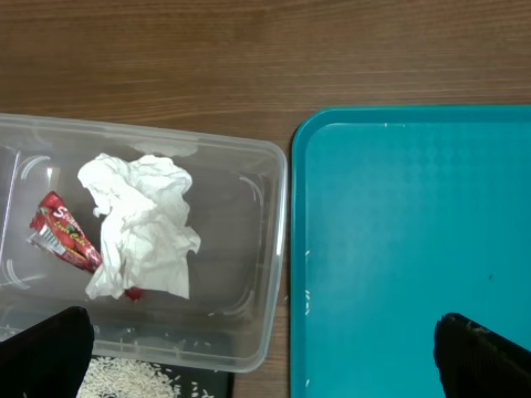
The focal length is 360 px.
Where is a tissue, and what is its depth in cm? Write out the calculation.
Location: (137, 188)
Opposite edges: (138, 160), (139, 287)
Apparent size = √((139 - 138)² + (287 - 160)²) = 127 px
Actual size ≈ 12.5 cm
Depth = focal length × actual size / apparent size = 360 × 12.5 / 127 = 35.4 cm
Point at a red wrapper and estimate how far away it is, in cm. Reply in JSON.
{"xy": [59, 238], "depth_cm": 35.3}
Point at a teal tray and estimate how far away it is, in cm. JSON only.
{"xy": [423, 181], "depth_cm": 38.5}
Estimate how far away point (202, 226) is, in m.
0.39
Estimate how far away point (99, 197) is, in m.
0.32
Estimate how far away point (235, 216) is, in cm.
38.9
